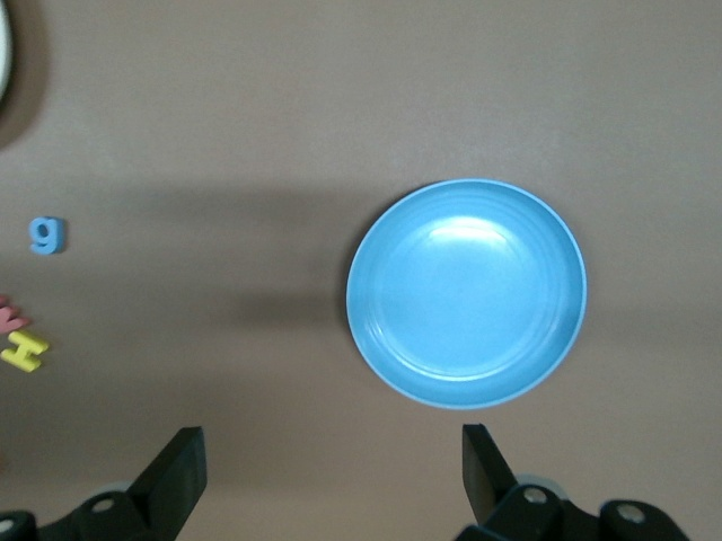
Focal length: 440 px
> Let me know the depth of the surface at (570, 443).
about 41.2 cm
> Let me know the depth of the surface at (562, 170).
about 36.3 cm
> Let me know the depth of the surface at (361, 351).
about 37.1 cm
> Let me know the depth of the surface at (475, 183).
about 34.2 cm
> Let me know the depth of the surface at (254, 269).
about 38.6 cm
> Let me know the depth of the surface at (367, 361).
about 40.1 cm
